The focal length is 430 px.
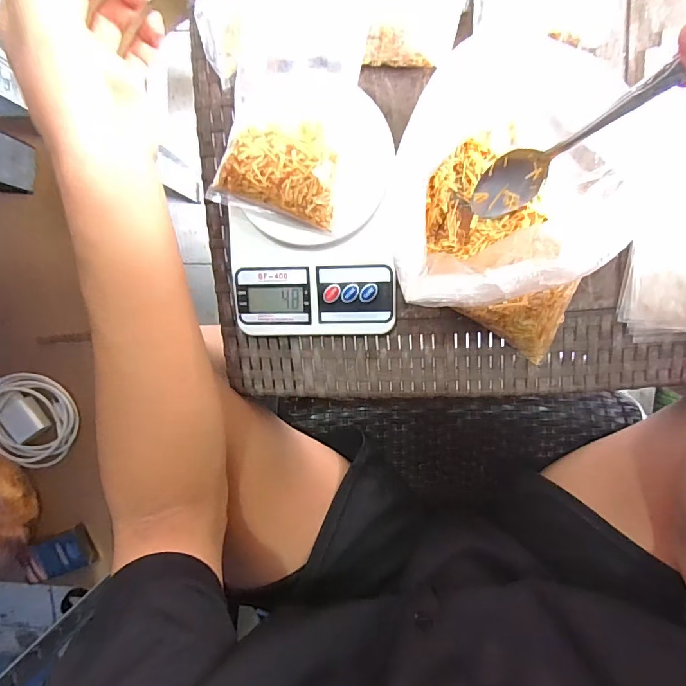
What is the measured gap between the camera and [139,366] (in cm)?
26.2

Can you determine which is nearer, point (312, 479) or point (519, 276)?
point (519, 276)

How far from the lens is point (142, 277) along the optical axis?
258 mm

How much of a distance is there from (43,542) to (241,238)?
0.512 metres

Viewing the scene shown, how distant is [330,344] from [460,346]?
0.351 ft

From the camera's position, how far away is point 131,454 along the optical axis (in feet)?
0.879

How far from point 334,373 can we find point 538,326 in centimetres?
16.3

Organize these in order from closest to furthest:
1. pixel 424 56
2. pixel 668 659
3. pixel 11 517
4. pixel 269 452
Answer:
pixel 668 659
pixel 424 56
pixel 269 452
pixel 11 517

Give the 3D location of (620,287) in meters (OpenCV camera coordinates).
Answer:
(0.213, -0.042, 0.328)

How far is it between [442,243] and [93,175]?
9.02 inches

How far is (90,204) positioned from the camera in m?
0.235

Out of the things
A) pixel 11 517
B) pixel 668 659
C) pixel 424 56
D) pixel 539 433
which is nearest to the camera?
pixel 668 659

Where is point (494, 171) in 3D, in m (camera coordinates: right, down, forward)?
(0.109, -0.121, 0.312)

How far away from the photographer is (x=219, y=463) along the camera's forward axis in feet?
1.017

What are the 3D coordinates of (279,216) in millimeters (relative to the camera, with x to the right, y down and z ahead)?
(-45, -90, 314)

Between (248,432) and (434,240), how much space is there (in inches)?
8.65

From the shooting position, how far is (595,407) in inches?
18.14

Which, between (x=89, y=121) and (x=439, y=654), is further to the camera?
(x=439, y=654)

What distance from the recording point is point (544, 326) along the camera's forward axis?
12.35 inches

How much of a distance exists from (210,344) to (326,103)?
0.677 feet

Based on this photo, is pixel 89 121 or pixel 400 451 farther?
pixel 400 451

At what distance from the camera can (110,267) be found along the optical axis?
0.814ft

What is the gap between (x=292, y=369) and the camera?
0.368 meters
